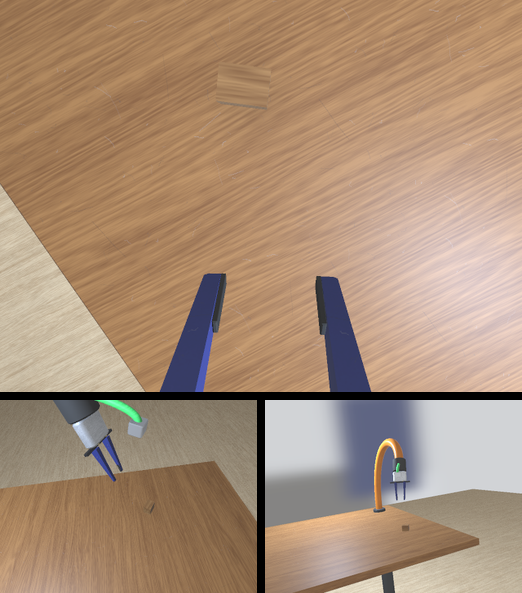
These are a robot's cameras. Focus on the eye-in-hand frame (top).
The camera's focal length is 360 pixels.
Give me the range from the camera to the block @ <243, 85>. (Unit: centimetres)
23.5 cm
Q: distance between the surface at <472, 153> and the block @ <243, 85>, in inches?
7.1 in
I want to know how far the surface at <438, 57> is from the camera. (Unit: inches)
10.1 in
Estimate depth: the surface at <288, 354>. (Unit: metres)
0.300 m
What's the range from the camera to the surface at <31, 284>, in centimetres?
110.2 cm
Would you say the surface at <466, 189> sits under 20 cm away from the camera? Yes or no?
No
